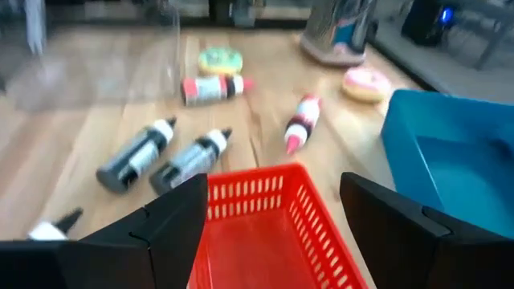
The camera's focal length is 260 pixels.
Input: The basket at <259, 217>, left or right of the fingertips, and how much? (Unit: centimetres) Tell me briefly.
Output: For the basket at <259, 217>: 0.8 cm left.
Input: How far in front of the end effector tip, along its axis, is the basket at <259, 217>? (Unit: centimetres) Tell me briefly.
Output: Around 12.9 cm forward.
Input: vertical offset, wrist-cam image, gripper line to the basket at <259, 217>
(Unit: centimetres) Tell me briefly.
Output: Around 11.0 cm down, I think.
